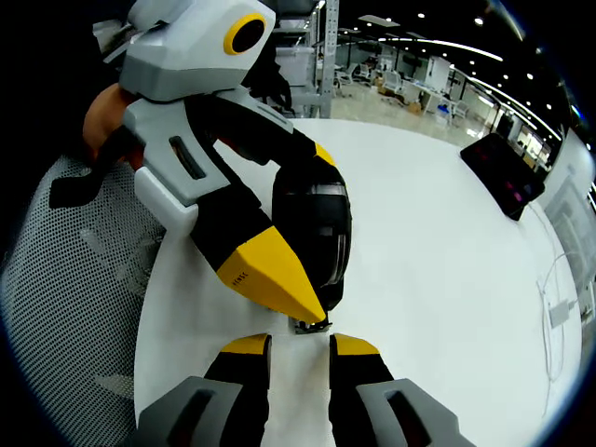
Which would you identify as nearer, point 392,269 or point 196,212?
point 196,212

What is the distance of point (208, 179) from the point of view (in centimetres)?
7.4

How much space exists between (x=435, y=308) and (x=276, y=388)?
0.160 m

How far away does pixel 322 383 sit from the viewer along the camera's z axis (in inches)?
4.63

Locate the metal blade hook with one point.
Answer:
(310, 324)

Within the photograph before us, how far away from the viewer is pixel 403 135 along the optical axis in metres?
0.387

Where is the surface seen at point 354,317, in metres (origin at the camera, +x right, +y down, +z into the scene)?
(0.046, 0.067, 0.151)

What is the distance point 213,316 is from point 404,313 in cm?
16.9

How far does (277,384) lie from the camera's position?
0.117 metres

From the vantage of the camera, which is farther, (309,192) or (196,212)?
(309,192)

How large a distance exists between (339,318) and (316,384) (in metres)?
0.058

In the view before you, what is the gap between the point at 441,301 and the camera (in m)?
0.153

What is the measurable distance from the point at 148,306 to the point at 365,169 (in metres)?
0.333

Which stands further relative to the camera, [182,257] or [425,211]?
[425,211]

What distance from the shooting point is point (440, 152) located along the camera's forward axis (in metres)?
0.356

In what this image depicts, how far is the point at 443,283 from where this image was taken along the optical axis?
16.4 centimetres

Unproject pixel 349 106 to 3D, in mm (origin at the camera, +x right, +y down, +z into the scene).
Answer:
(761, -1944, 2426)

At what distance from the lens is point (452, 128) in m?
2.393
